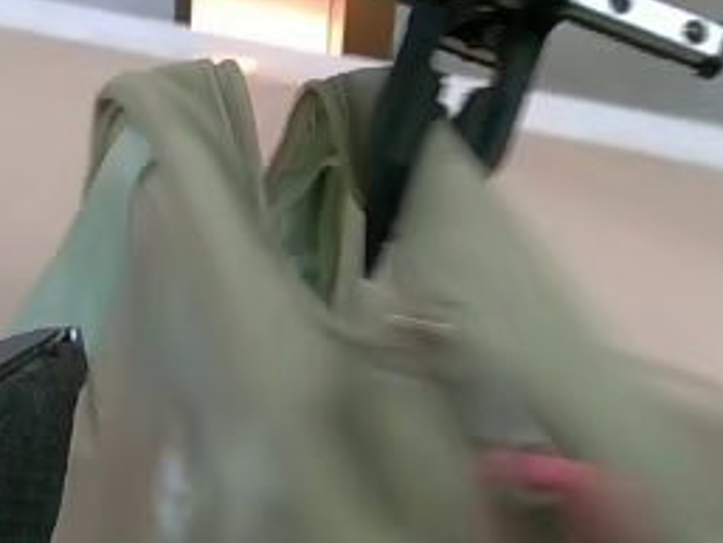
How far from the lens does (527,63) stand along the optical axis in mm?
291

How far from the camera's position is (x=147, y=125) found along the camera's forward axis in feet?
0.804

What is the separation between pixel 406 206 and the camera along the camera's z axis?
0.257 m

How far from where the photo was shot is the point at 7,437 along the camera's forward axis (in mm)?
85

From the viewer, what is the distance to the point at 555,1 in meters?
0.275

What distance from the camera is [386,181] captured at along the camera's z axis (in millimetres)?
263

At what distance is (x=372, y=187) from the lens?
26.4 centimetres

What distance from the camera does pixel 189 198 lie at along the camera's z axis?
0.230 metres
